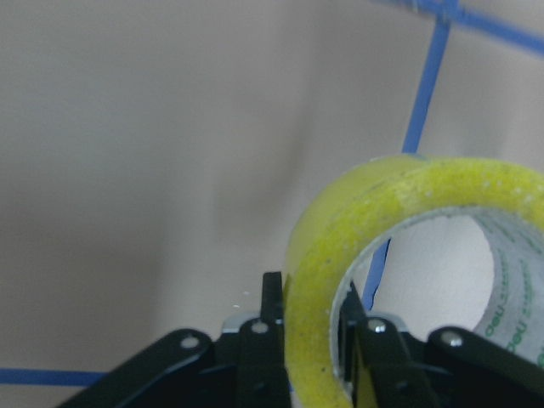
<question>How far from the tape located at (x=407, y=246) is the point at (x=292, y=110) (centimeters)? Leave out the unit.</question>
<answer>12.1</answer>
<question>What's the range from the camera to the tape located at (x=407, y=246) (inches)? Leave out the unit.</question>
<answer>10.6</answer>
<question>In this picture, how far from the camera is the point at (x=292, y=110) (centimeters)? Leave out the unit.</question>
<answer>24.3</answer>
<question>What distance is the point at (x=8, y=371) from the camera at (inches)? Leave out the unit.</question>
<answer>9.4</answer>
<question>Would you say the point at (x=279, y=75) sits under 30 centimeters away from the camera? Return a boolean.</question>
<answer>true</answer>
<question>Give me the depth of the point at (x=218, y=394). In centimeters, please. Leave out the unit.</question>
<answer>10.4</answer>
